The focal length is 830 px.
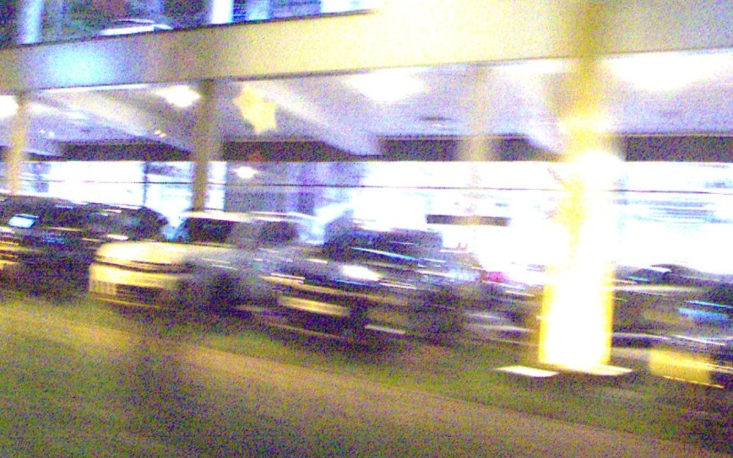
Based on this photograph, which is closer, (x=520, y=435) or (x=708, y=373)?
(x=520, y=435)

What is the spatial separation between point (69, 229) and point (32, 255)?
3.29 feet

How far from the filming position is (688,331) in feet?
26.8

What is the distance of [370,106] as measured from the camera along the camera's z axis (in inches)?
831

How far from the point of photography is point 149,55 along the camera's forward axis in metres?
17.9

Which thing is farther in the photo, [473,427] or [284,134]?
[284,134]

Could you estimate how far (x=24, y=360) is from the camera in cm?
457

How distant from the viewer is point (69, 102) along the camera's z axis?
70.5ft

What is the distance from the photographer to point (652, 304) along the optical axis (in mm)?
14209

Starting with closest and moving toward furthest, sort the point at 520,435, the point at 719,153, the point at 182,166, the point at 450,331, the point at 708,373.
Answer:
the point at 182,166 < the point at 520,435 < the point at 708,373 < the point at 450,331 < the point at 719,153

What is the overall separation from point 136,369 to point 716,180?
24089 mm

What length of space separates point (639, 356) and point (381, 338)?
531 cm

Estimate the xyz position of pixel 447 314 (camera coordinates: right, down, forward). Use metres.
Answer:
(1.19, 1.23, 12.37)

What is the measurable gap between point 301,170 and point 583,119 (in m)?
22.8

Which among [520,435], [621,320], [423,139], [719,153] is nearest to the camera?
[520,435]

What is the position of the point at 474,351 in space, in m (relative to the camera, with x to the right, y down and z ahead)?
(1.60, 1.77, 12.40)

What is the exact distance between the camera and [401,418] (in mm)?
7216

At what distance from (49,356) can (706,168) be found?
81.1 feet

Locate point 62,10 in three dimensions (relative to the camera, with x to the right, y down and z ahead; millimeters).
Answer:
(-1928, -1331, 5306)

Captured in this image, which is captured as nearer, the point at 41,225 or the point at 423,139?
the point at 41,225

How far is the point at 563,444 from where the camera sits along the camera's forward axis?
682 cm

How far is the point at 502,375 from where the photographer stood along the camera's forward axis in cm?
1092

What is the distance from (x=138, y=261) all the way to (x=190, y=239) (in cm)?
729
